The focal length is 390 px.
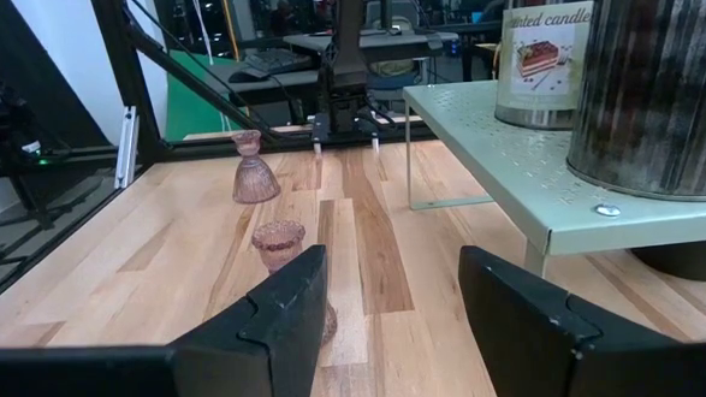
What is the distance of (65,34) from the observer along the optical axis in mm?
2564

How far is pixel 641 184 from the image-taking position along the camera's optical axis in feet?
0.536

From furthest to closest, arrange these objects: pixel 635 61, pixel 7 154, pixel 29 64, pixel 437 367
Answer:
pixel 29 64
pixel 7 154
pixel 437 367
pixel 635 61

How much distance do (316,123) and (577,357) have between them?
0.745 m

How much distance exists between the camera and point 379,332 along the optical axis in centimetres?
31.2

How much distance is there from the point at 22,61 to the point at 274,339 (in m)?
2.940

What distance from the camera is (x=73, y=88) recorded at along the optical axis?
2.669m

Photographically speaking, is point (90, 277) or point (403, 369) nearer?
point (403, 369)

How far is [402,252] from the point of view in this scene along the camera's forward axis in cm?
41.2

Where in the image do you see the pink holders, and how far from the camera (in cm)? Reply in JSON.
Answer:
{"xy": [256, 167], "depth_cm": 54.7}

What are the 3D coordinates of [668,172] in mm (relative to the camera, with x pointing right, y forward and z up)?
(129, 157, 11)

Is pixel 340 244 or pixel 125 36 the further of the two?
pixel 125 36

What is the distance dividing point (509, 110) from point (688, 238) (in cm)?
14.4

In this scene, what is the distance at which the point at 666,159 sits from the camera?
155 millimetres

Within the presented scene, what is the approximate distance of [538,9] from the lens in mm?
234

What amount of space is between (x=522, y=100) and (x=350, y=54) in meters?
0.444

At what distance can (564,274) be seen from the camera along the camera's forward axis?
0.358 metres

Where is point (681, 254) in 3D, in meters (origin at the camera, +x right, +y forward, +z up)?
(0.292, 0.339, -0.050)
